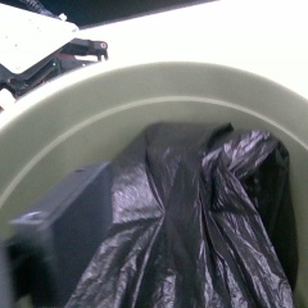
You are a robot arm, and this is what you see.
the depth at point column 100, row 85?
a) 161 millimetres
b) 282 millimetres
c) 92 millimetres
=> a)
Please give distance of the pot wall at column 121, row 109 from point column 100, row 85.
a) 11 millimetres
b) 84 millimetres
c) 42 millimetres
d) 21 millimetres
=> d)
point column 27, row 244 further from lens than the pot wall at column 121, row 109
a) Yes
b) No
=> b)
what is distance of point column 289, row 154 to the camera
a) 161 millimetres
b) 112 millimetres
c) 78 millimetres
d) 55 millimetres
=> a)
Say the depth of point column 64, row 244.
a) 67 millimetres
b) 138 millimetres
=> a)
